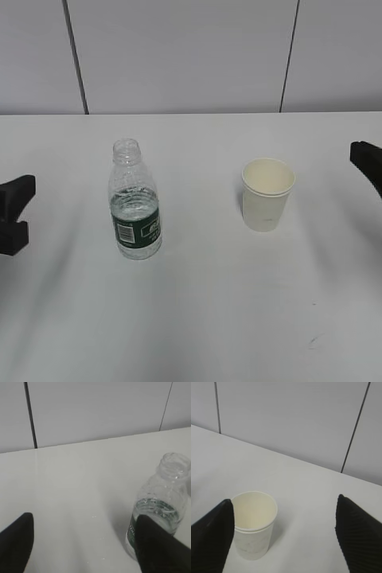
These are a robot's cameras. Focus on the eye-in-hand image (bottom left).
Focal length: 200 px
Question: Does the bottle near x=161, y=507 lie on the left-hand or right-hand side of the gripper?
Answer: right

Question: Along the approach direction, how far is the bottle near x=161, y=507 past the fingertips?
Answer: 0.091 m

